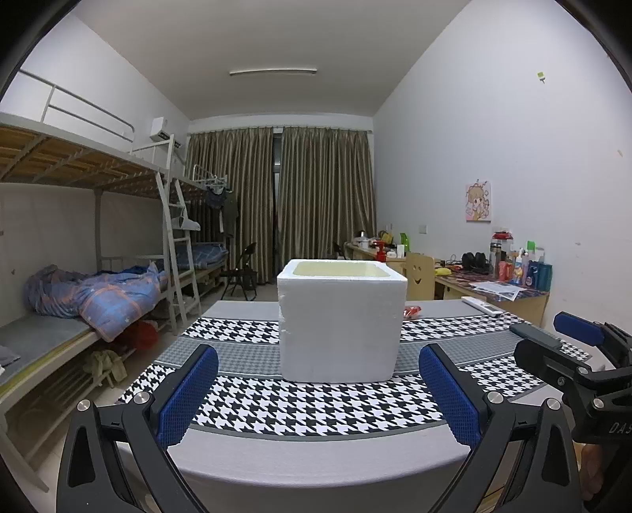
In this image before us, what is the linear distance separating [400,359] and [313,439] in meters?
0.24

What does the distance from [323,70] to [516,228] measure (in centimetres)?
297.3

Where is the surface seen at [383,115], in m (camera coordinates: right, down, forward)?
(1.064, -2.606, 3.237)

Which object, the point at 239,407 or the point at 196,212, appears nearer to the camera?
the point at 239,407

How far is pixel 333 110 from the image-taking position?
11.783 ft

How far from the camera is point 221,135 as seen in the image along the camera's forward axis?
356.4cm

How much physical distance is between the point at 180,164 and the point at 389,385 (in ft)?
14.93

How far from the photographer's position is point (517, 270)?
104.1cm

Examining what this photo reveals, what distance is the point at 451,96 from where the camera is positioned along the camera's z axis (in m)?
1.50

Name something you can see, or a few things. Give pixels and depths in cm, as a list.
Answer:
- white square foam box [342,326]: 31.7 cm

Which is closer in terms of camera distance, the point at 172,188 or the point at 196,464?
the point at 196,464

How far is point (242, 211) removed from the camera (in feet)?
12.59

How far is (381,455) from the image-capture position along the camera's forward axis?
19.7 cm

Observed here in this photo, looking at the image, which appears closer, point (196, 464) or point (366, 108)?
point (196, 464)

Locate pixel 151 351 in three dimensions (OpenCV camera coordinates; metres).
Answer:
(-1.382, 0.639, 1.601)

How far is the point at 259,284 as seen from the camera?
13.323 feet

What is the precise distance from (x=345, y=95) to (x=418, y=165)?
6.053 ft

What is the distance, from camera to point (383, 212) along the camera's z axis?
11.918ft
